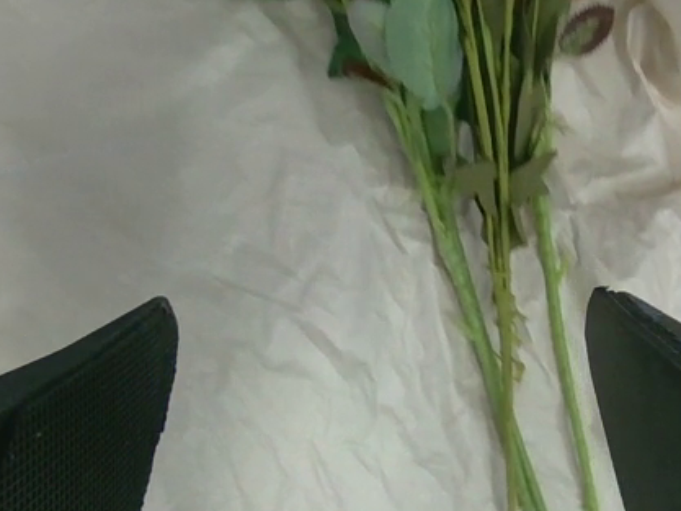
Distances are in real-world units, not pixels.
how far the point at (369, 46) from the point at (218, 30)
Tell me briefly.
I'd say 0.069 metres.
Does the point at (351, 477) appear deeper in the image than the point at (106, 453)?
yes
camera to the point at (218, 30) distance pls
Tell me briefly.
0.289 metres, roughly.
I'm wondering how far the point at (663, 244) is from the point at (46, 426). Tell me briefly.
Estimated: 0.295 metres.
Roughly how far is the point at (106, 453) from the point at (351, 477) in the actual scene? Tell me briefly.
Around 0.208 metres.
